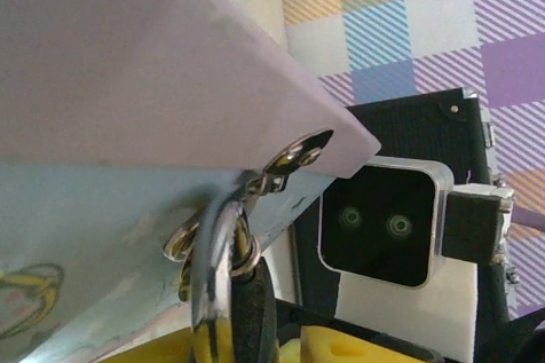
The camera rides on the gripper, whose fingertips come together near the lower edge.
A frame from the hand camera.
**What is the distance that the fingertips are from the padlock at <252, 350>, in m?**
I estimate 0.025 meters.

